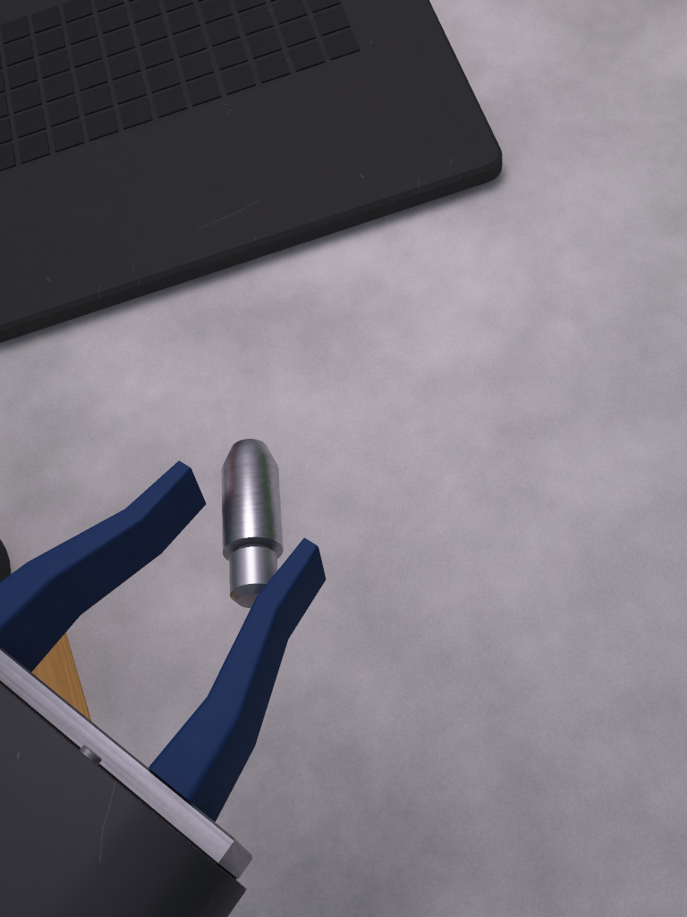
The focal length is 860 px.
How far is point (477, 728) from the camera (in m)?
0.317
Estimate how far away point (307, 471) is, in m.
0.370
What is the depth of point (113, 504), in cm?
37.8
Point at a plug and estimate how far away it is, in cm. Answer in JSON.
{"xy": [250, 518], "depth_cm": 22.1}
